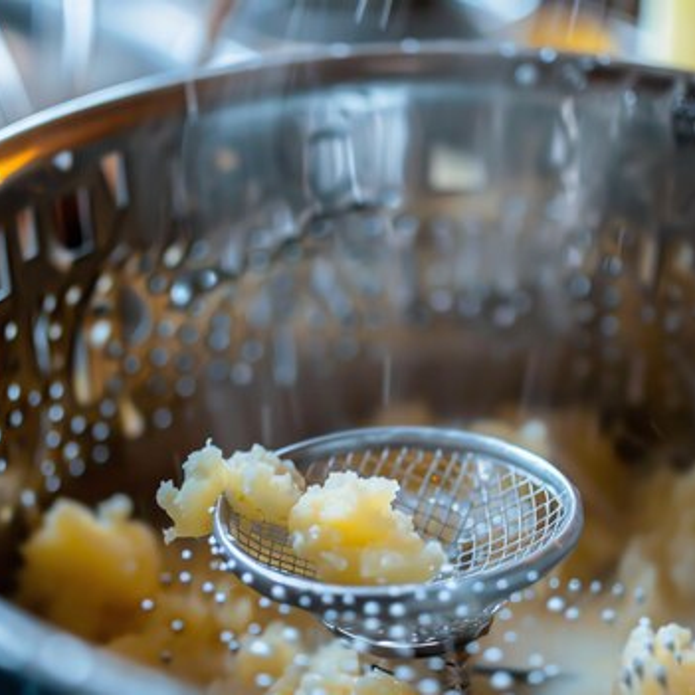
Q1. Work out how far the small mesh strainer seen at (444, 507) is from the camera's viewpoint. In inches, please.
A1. Approx. 15.7 inches.

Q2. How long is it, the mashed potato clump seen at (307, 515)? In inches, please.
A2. Approx. 2.2 inches.

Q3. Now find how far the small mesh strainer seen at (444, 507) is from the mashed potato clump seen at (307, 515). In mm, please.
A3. Approx. 52 millimeters.

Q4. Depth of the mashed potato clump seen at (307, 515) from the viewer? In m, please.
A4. Approx. 0.357 meters.

